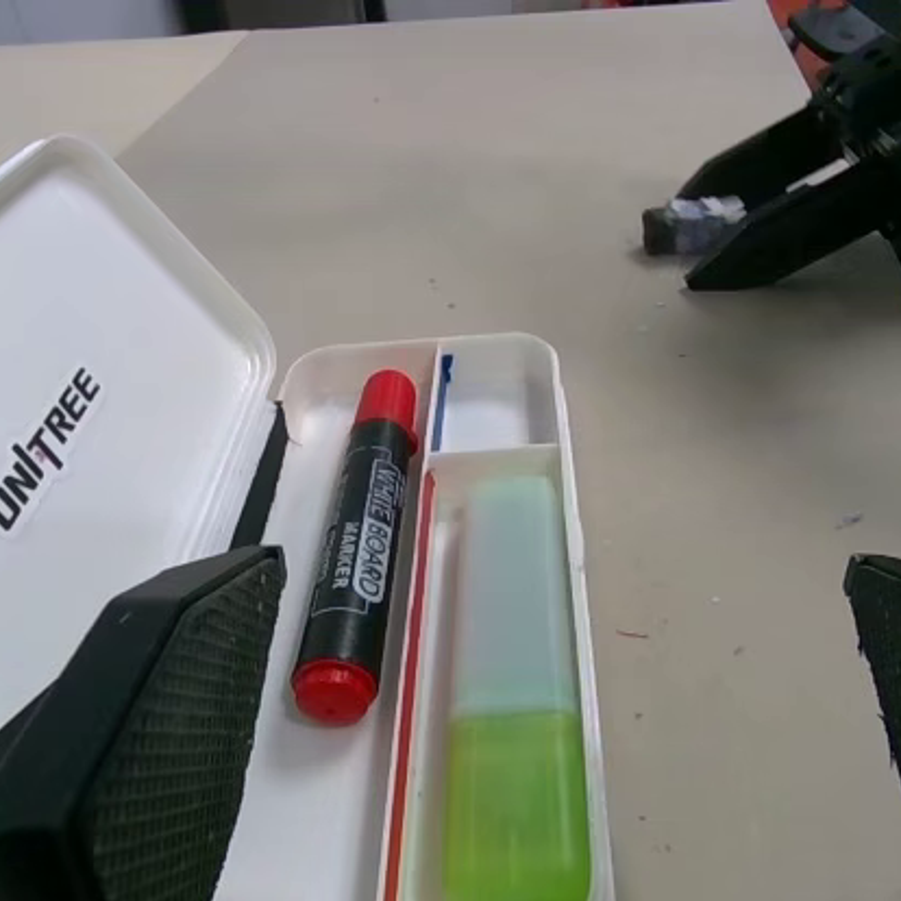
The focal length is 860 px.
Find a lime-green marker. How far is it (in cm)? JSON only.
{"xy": [514, 799], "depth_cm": 15.5}
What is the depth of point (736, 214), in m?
0.320
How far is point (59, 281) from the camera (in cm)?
19.9
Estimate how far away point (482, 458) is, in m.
0.222
